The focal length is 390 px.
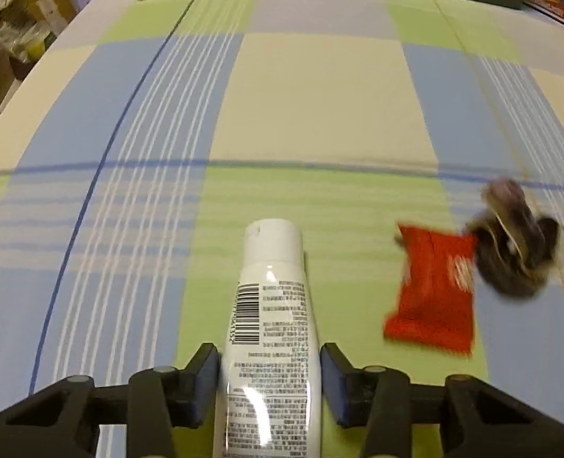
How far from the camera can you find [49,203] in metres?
0.22

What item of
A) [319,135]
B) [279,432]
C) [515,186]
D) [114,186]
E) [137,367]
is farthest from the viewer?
[319,135]

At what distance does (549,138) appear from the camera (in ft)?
0.88

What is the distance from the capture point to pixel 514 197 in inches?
6.66

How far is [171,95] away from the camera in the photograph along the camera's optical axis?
0.28 meters

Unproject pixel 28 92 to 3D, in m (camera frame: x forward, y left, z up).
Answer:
(0.295, 0.231, 0.131)

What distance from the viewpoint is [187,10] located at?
1.212ft

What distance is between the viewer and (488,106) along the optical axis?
0.28m

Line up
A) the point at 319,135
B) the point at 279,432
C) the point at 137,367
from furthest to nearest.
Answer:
the point at 319,135 > the point at 137,367 > the point at 279,432

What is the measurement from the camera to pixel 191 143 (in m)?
0.25

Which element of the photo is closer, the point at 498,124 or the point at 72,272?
the point at 72,272

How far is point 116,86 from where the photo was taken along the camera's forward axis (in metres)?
0.29

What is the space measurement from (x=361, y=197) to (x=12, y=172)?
24.2cm

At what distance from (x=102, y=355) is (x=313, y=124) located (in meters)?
0.19

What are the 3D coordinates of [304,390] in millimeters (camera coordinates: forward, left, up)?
(134, -8, -58)

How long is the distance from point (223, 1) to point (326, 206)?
30.4cm

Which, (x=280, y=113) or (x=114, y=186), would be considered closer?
(x=114, y=186)

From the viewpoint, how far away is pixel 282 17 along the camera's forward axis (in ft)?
1.17

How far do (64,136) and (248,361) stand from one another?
0.728 feet

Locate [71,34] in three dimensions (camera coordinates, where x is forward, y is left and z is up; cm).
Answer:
(35.5, 23.0, 22.2)

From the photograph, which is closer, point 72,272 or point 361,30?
point 72,272

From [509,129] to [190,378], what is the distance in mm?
290

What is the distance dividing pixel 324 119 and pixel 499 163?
127 millimetres
